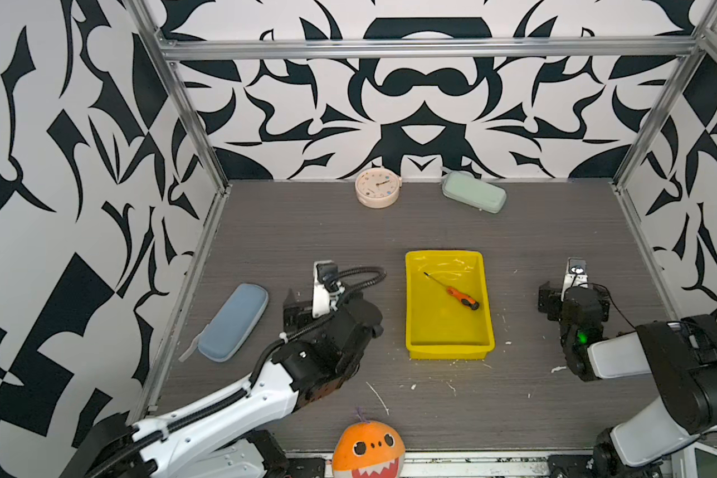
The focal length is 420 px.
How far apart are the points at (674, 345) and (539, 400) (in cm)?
39.9
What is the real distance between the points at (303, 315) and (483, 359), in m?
0.412
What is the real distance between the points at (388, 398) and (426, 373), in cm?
9.2
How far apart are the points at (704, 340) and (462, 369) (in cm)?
46.5
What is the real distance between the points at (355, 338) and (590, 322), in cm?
41.6
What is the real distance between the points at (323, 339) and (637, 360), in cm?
44.5
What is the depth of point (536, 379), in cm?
87.0
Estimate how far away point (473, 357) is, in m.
0.889
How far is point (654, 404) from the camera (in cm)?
56.0
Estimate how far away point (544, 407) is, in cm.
83.7
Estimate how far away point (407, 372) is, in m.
0.891
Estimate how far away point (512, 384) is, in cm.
86.9
